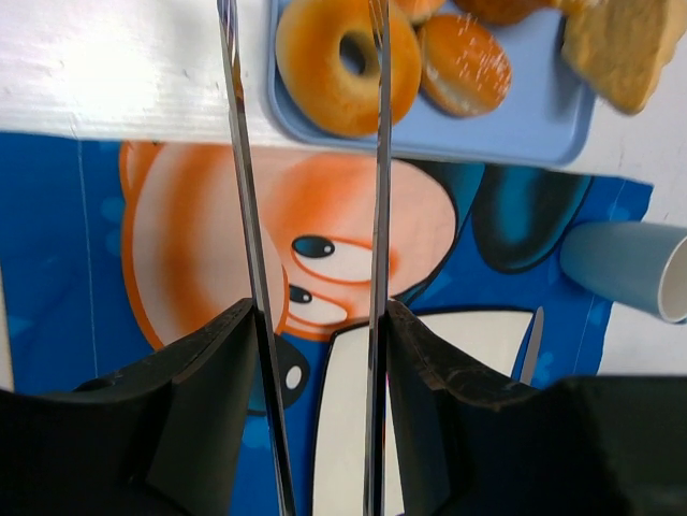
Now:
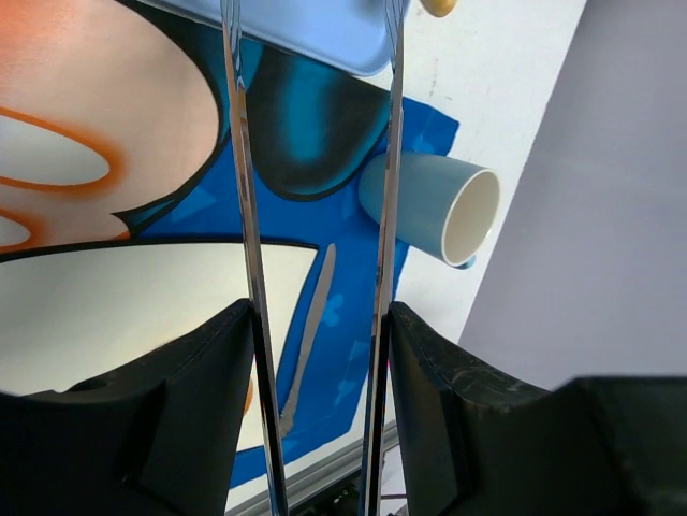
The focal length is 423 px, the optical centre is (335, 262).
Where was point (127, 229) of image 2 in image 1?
hidden
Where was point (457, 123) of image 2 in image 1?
[651, 186]
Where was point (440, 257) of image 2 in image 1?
[656, 313]
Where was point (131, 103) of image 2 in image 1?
[403, 221]
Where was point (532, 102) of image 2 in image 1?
out of view
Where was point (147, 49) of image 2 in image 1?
[413, 186]
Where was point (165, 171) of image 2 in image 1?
[421, 263]
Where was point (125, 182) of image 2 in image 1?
[397, 274]
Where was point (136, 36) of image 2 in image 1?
[408, 179]
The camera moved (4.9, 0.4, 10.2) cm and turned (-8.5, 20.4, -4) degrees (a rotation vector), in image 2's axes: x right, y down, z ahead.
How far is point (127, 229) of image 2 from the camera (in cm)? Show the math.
In image 1: hidden, so can't triangulate
Depth ≈ 25.4 cm
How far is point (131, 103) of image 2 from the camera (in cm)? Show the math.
In image 1: (403, 221)
Lens distortion: small
Corrected for the turn = (403, 221) rotated by (8.5, -20.4, 4) degrees = (255, 155)
Disparity in x = 255 − 131 = 124 px
Pixels from centre = 255 − 335 = -80 px
Depth = (focal length × move right − pixels from centre × move ahead) / disparity = (423 × 4.9 − (-80) × 10.2) / 124 = (2072.7 − (-816)) / 124 = 2888.7 / 124 = 23.3 cm
